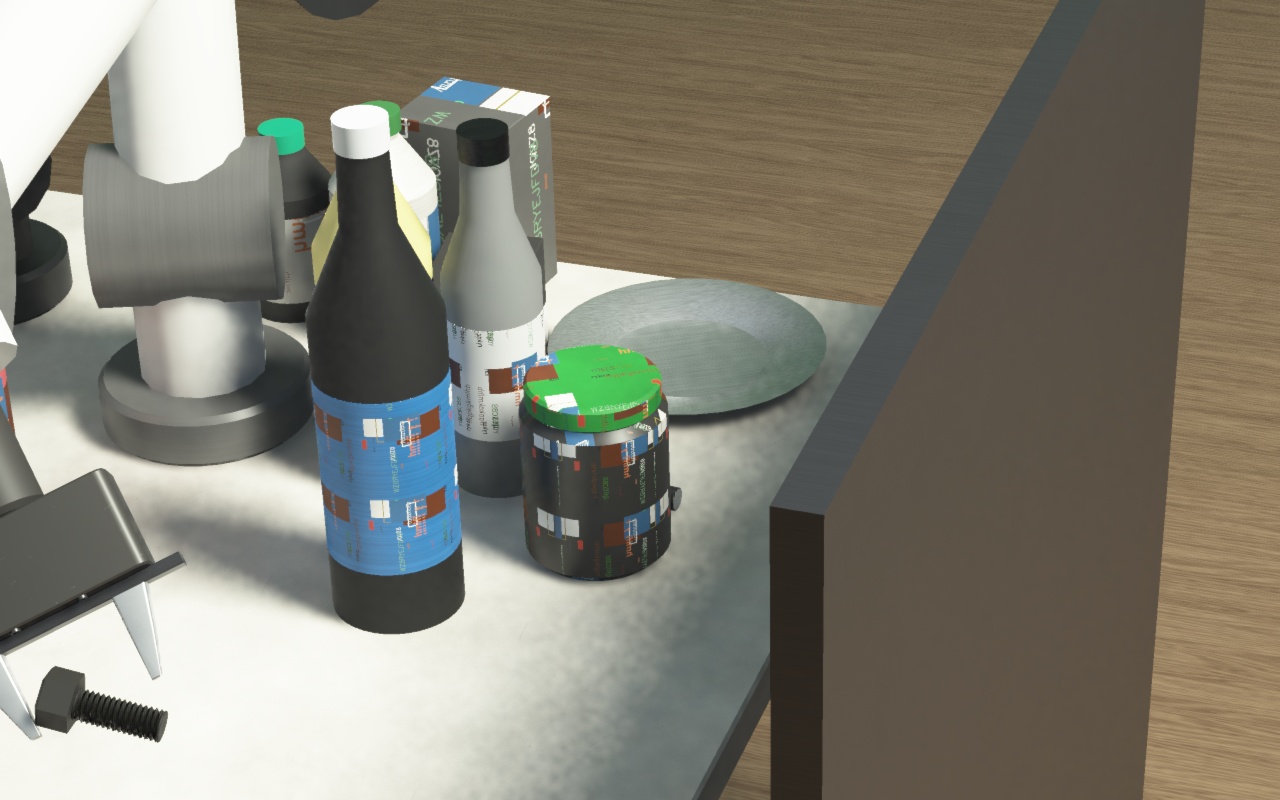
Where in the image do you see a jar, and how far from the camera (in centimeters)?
(595, 462), 160.1 centimeters

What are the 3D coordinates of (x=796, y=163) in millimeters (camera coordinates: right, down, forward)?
(194, -293, 3543)

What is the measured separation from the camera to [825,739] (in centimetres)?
105.3

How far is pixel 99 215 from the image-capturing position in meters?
1.703

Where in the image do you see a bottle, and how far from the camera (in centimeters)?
[489, 314], 166.5 centimeters

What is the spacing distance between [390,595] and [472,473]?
0.497 feet

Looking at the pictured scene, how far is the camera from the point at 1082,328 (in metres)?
1.486

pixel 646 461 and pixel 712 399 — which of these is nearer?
pixel 646 461

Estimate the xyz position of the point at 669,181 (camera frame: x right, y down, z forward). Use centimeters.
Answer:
(3.6, -26.8, 350.9)

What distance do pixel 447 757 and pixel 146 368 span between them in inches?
15.79

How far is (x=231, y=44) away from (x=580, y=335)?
31.4 centimetres

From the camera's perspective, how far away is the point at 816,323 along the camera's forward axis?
73.90 inches

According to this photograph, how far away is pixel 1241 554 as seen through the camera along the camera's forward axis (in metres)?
2.765

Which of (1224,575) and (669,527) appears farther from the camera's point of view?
(1224,575)

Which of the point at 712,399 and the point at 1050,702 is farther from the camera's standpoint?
the point at 712,399

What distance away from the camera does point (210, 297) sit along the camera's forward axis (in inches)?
68.49

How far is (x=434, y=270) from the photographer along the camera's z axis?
1821 mm

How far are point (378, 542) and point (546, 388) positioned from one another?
0.130 m

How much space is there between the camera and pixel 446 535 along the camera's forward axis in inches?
62.75
